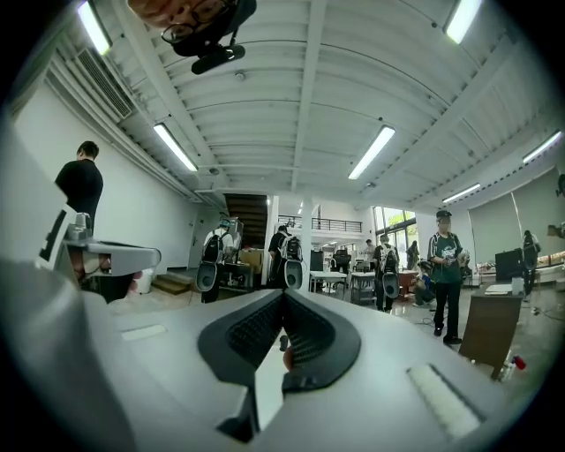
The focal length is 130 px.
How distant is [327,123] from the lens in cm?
152.6

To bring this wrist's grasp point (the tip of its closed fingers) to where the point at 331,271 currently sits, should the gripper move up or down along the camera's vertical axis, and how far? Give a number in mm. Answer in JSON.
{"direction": "down", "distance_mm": 1099}

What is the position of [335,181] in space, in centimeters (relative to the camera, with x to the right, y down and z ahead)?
(117.7, -98.1, 292.4)

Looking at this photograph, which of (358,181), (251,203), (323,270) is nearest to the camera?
(358,181)

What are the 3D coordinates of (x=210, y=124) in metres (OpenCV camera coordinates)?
(-1.130, -1.504, 1.582)

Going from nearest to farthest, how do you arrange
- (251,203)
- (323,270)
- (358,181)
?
(358,181) → (323,270) → (251,203)

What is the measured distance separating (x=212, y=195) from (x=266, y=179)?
1.92 m

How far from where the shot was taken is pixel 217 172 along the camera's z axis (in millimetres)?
2264

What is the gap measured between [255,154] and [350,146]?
1.66m

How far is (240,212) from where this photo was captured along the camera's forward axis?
4109 millimetres

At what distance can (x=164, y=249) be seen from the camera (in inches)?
110.72

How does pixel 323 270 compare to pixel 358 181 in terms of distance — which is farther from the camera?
pixel 323 270

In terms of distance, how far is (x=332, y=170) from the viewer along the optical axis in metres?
2.56

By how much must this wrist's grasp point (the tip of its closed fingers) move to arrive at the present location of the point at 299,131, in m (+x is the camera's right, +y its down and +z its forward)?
(0.201, -1.293, 1.488)

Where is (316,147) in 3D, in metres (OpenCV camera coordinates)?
(0.517, -1.259, 2.016)

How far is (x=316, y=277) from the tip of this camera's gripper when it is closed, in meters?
2.79

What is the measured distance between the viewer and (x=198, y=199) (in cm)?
366.5

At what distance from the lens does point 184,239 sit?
12.033 ft

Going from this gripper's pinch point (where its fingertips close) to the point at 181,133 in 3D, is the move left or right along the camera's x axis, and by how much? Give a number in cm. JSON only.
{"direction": "left", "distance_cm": 173.8}

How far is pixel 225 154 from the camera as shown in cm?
226.6

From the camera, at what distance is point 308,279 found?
9.066 ft

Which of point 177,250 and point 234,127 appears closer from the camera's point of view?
point 234,127

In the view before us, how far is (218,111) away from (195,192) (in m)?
2.50

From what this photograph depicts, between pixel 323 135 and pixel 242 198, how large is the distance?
2.84 meters

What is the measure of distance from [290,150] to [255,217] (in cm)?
256.0

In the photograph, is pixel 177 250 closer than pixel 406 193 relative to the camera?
No

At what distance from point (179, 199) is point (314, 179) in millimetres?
3845
